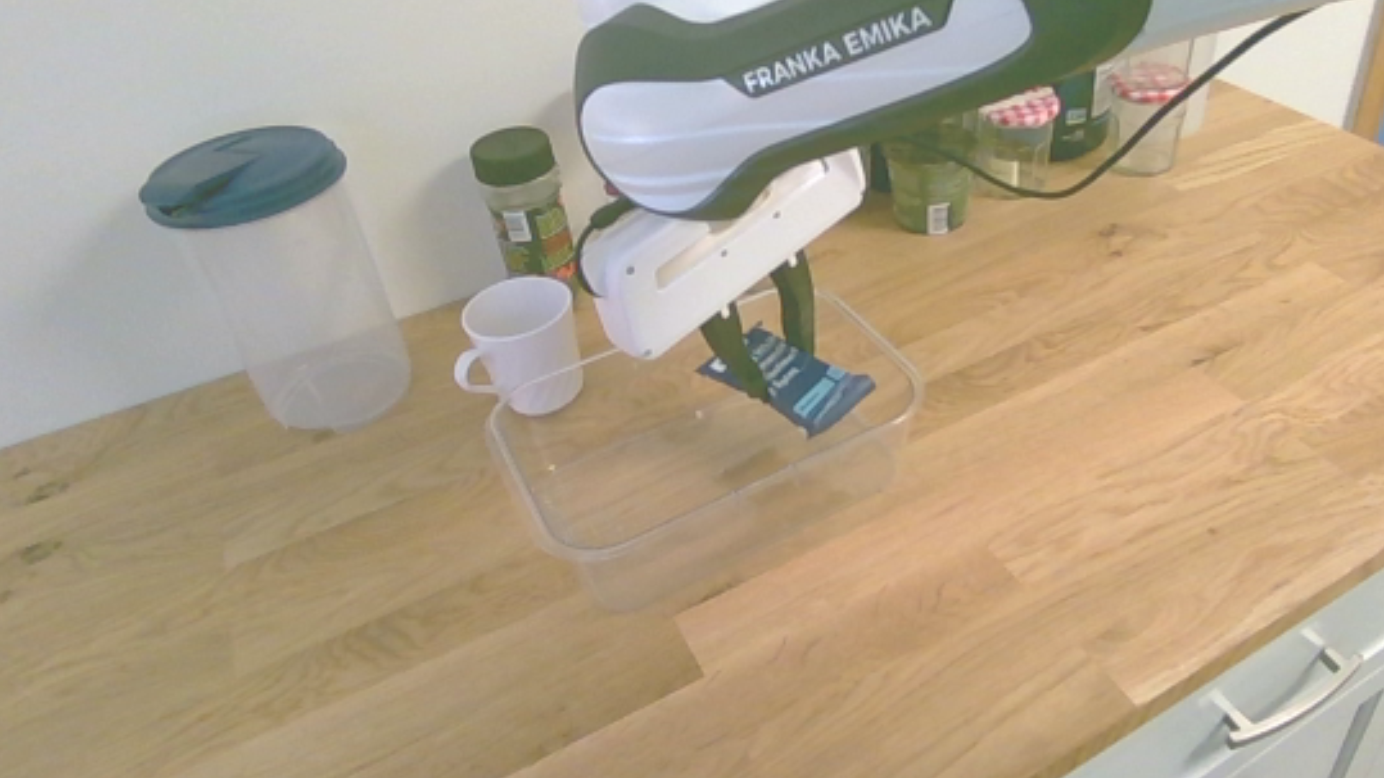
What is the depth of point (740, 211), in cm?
43.8
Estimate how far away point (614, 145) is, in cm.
42.1
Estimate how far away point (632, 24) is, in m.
0.406
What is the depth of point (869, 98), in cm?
36.5
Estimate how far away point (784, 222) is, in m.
0.635
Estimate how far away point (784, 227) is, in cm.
63.6
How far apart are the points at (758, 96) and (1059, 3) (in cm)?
11.9
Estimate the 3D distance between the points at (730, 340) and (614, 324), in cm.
8.7
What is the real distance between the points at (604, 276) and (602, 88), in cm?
17.4
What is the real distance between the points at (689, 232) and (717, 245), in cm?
2.6
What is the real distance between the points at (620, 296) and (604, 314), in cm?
3.0
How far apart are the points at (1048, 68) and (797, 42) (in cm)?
9.0
